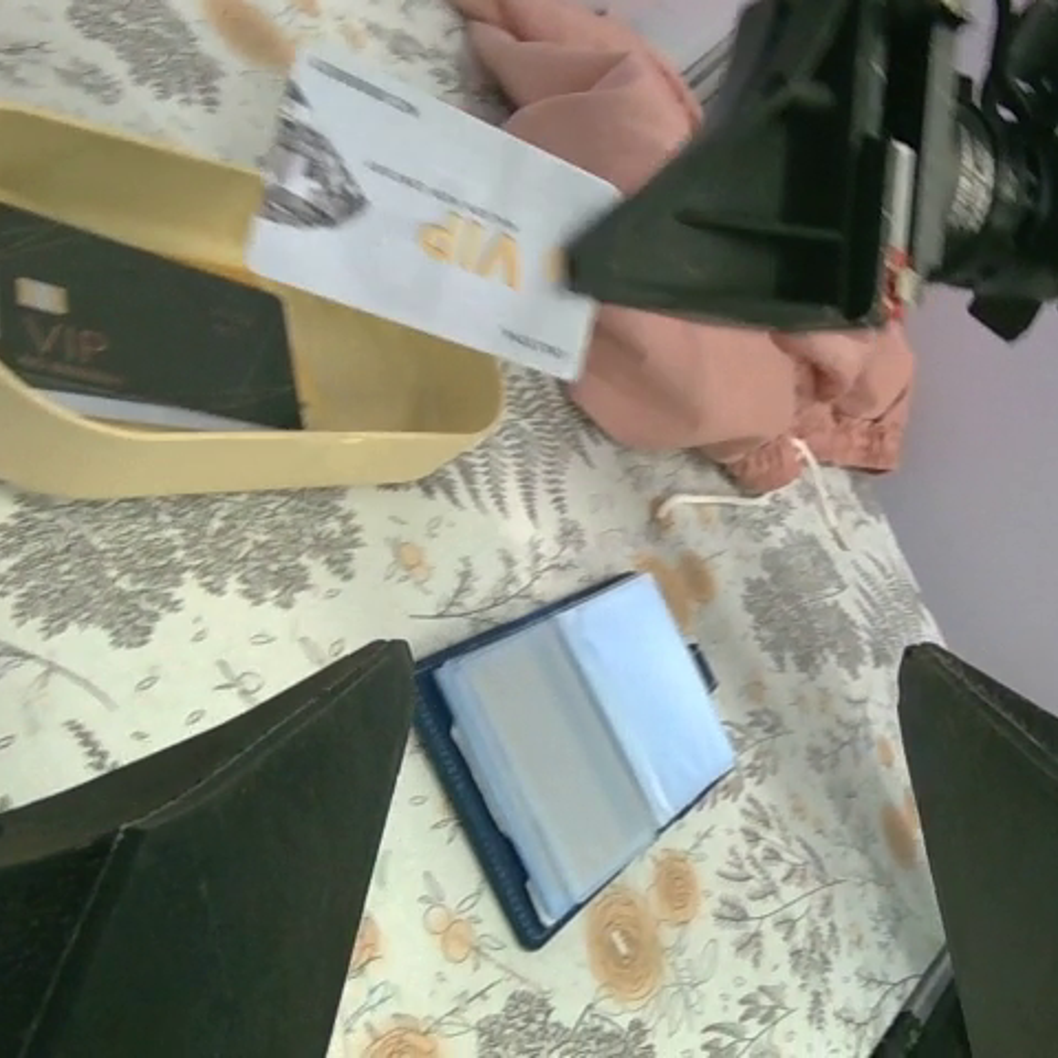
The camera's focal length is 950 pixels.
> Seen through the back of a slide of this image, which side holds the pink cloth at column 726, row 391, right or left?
left
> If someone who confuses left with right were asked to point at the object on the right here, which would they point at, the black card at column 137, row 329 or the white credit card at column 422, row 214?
the black card
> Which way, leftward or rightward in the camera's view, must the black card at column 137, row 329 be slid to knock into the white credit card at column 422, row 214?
rightward
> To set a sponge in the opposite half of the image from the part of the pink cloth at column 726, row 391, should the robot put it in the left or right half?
left
